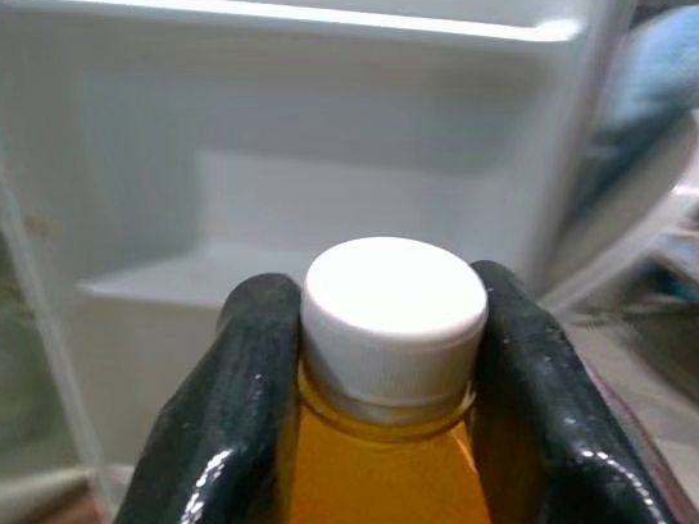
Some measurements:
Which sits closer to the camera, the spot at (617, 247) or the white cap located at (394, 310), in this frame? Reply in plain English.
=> Of the two, the spot at (617, 247) and the white cap located at (394, 310), the one nearest the camera is the white cap located at (394, 310).
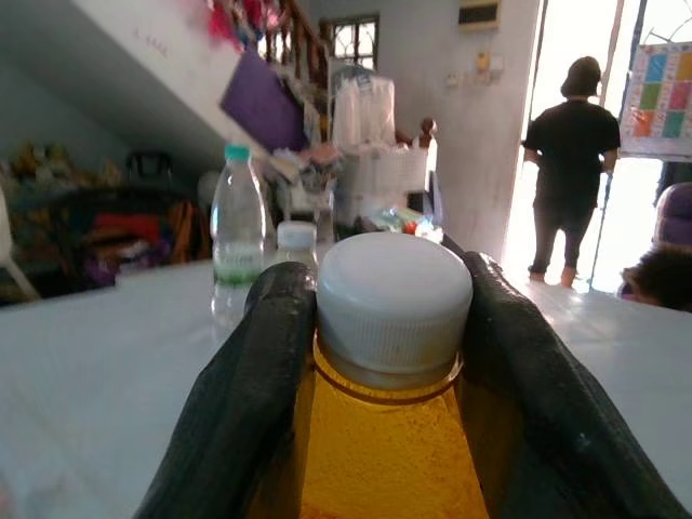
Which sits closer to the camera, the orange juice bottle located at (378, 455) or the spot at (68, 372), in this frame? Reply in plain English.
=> Of the two, the orange juice bottle located at (378, 455) and the spot at (68, 372), the one nearest the camera is the orange juice bottle located at (378, 455).
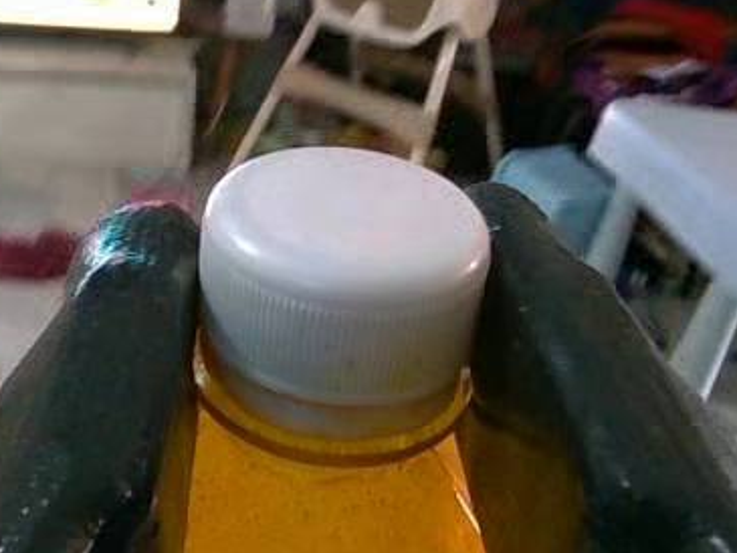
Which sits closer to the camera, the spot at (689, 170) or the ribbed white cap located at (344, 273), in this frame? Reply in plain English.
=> Of the two, the spot at (689, 170) and the ribbed white cap located at (344, 273), the one nearest the camera is the ribbed white cap located at (344, 273).
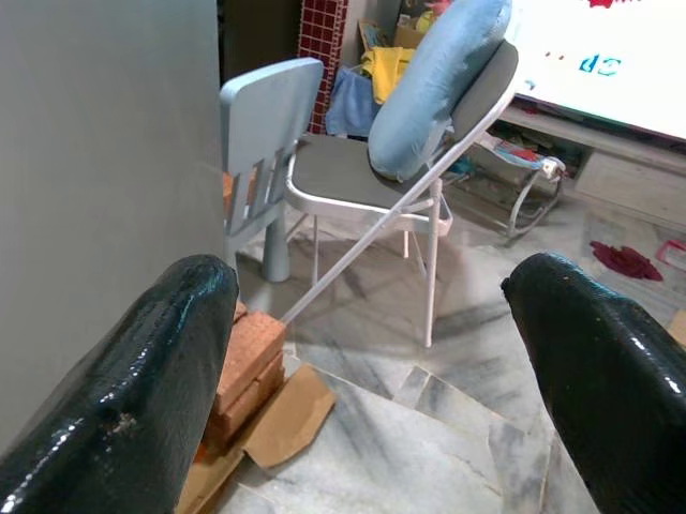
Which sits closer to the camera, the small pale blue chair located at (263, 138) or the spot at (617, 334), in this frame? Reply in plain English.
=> Of the two, the small pale blue chair located at (263, 138) and the spot at (617, 334), the one nearest the camera is the spot at (617, 334).
